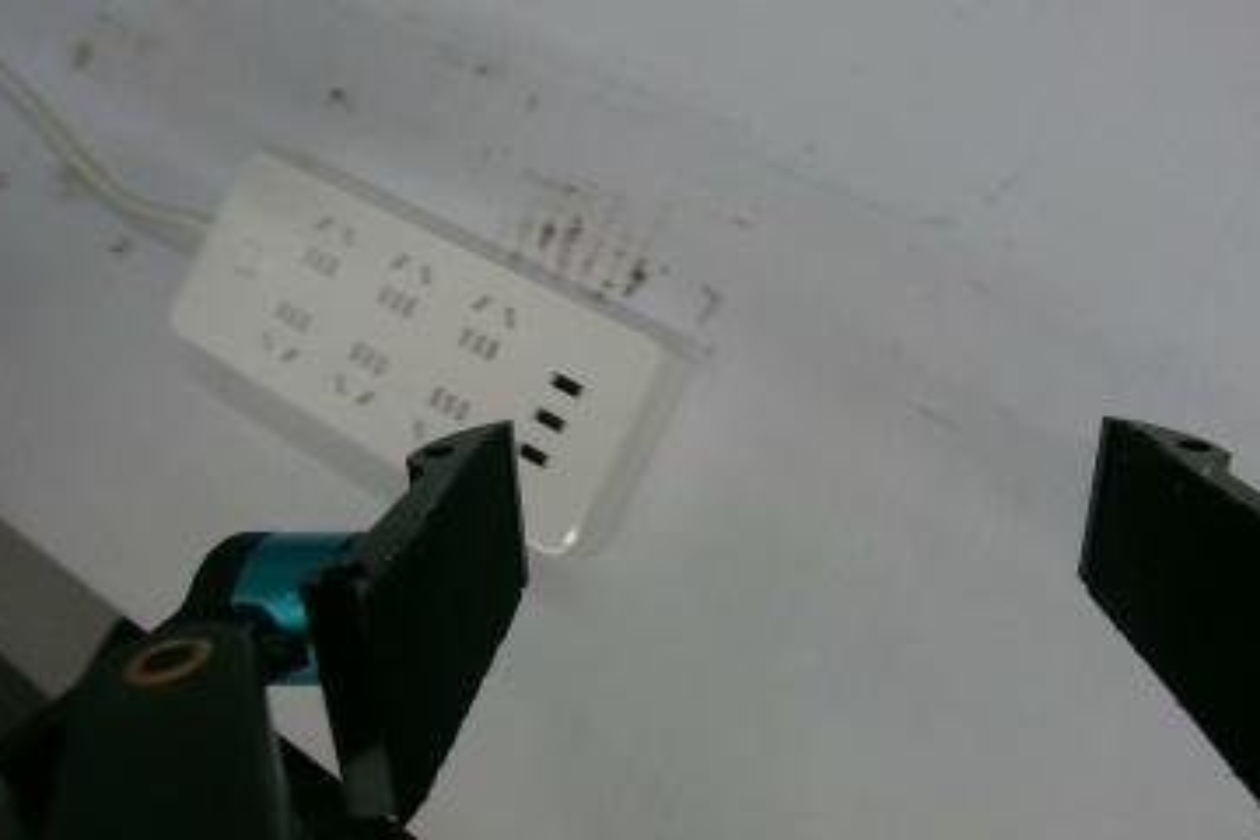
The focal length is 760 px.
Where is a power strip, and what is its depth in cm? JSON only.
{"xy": [411, 341], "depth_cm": 29.3}
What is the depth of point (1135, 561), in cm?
9.3
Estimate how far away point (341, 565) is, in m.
0.068
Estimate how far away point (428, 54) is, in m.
0.339
